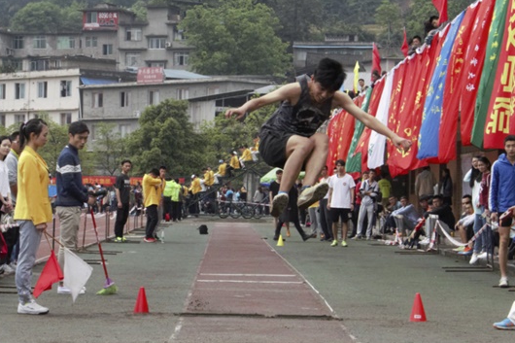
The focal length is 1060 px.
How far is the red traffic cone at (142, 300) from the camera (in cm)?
1185.2
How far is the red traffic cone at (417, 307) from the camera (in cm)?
1147.7
